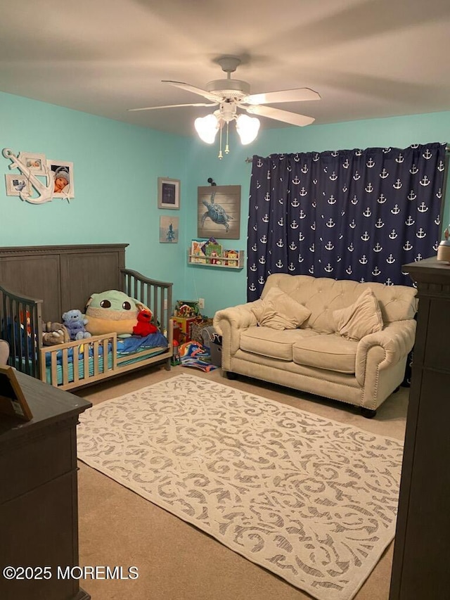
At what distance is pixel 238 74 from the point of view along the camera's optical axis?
9.70ft

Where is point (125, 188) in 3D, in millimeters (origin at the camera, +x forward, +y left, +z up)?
(4715, 1027, 1147)

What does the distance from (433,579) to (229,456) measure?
1512 mm

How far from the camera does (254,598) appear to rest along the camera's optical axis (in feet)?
5.85

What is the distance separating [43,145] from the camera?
3.92 meters

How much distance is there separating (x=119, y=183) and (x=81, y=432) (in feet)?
8.59

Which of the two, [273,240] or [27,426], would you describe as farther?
[273,240]

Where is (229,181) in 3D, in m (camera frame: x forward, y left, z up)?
(5.12, -0.05, 1.33)

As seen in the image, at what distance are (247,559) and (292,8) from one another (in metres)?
2.41

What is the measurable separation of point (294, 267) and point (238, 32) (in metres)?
2.69

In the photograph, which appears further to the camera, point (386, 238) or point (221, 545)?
point (386, 238)

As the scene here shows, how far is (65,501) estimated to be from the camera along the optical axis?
4.45ft

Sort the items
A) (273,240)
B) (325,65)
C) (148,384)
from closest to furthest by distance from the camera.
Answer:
(325,65)
(148,384)
(273,240)

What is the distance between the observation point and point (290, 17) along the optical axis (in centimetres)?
209

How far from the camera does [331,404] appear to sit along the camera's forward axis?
371 cm

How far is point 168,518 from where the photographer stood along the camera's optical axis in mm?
2244

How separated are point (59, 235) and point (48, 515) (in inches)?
128

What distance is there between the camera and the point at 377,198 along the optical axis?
4.09 metres

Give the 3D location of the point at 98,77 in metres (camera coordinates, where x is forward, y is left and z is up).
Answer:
(3.09, 0.86, 1.51)

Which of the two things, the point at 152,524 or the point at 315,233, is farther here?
the point at 315,233

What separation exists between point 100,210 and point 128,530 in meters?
3.15

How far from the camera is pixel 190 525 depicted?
2.19 m

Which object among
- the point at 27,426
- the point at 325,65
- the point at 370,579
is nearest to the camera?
the point at 27,426
